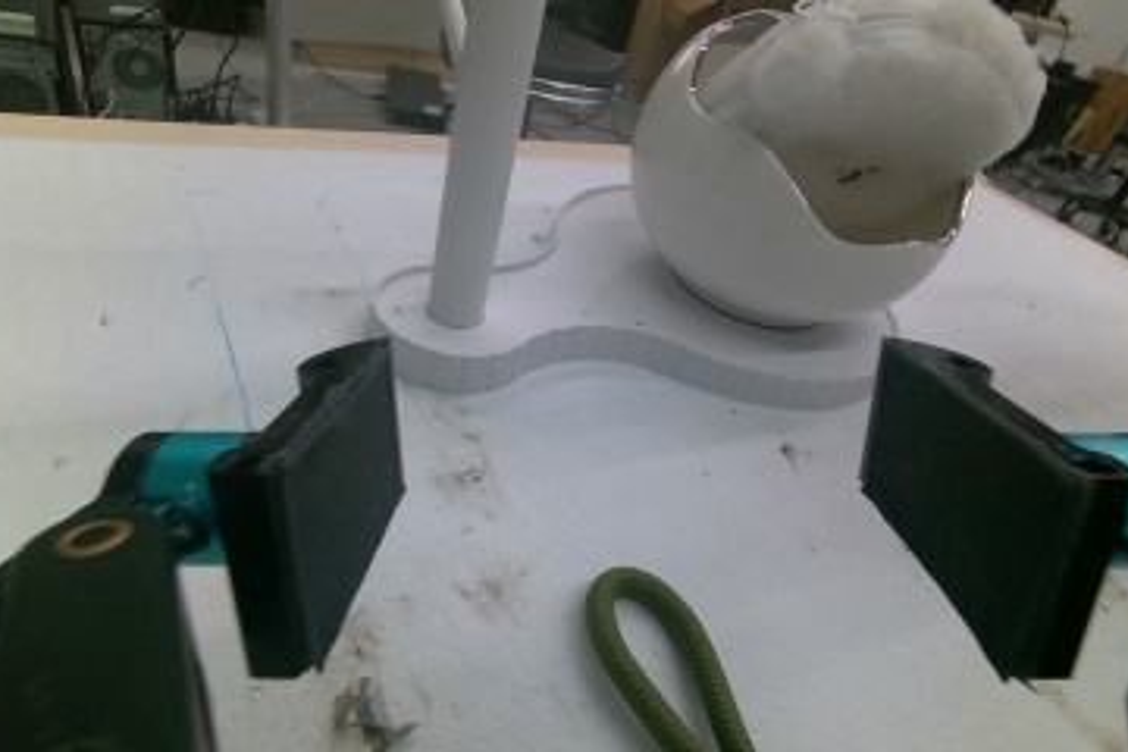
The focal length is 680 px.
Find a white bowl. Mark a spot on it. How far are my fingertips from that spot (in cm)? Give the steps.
Where the fingertips would meet: pixel (631, 421), depth ≈ 11.4 cm
White bowl: pixel (759, 258), depth ≈ 25.0 cm
Ahead = object depth − fingertip depth = 25.0 − 11.4 = 13.6 cm
Right of the fingertips ≈ 5.9 cm
Down from the fingertips ≈ -5.1 cm
Straight-line distance = √(ahead² + right² + down²) = √(13.6² + 5.9² + (-5.1)²) = 15.7 cm
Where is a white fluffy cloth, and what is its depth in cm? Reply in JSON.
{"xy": [885, 89], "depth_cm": 21.6}
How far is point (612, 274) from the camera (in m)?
0.297
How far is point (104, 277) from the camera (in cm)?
23.1
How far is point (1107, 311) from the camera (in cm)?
47.3
